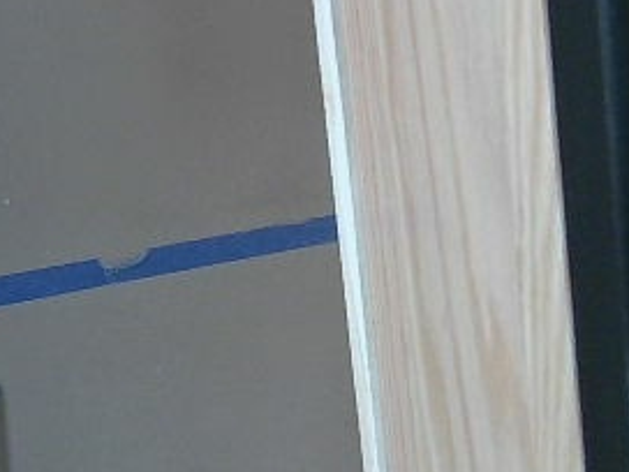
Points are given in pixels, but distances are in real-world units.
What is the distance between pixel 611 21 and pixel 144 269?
0.258 meters

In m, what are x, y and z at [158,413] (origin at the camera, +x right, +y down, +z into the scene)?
(-0.055, 0.061, 0.380)

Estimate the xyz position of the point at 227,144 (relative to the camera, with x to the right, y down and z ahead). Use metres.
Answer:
(-0.030, -0.032, 0.373)

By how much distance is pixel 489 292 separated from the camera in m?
0.290

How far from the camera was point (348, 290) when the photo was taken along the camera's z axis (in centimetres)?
39.5

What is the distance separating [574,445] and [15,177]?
0.195m

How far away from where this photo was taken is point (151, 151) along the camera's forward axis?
1.197 feet

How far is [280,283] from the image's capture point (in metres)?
0.388

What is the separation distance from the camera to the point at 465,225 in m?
0.295

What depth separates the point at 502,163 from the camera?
0.270 m

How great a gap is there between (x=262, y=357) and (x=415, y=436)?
0.063 meters

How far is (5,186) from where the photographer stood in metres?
0.351

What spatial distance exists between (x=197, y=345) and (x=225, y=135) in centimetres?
7.4

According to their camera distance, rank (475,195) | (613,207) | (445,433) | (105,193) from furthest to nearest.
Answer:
(105,193) → (445,433) → (475,195) → (613,207)

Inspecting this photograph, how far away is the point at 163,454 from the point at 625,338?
26.8 cm

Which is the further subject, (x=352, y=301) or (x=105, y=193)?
(x=352, y=301)

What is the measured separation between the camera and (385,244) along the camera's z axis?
35.6cm

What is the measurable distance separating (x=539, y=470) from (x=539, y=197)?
73 mm

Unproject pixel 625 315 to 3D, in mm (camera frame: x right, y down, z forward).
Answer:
(39, 10, 139)

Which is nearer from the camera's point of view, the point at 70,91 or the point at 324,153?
the point at 70,91

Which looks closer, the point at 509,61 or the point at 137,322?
the point at 509,61

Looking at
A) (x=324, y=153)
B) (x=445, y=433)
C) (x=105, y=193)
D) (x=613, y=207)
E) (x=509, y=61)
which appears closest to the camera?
(x=613, y=207)

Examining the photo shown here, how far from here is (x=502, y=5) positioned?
0.256m
